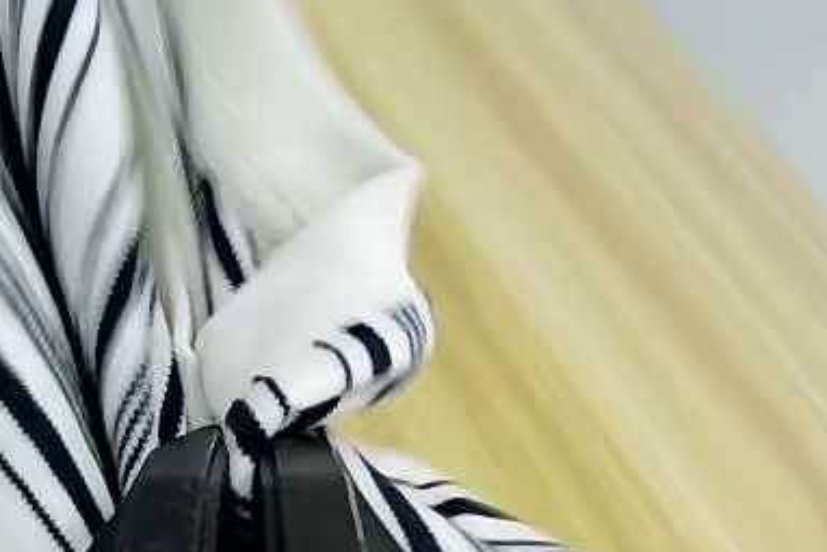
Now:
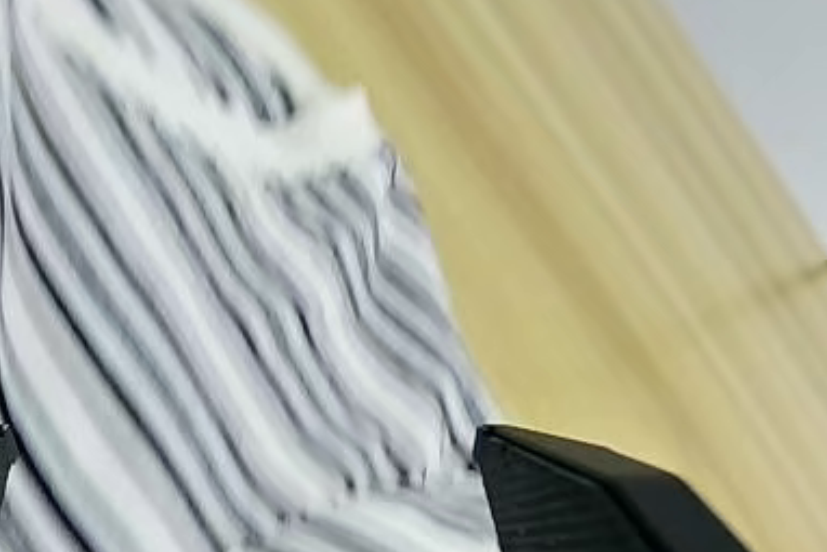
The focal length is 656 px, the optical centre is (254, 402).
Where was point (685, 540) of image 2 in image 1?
on the gripper
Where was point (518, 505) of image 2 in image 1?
on the gripper
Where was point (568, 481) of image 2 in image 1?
on the gripper
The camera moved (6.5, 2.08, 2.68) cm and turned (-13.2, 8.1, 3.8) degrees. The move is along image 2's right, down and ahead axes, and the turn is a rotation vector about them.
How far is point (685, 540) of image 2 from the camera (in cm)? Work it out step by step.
Same point in image 1: it moves with the camera, so can't triangulate
Estimated depth ≈ 6.0 cm
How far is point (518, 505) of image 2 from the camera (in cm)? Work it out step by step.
Same point in image 1: it moves with the camera, so can't triangulate
Estimated depth ≈ 8.7 cm
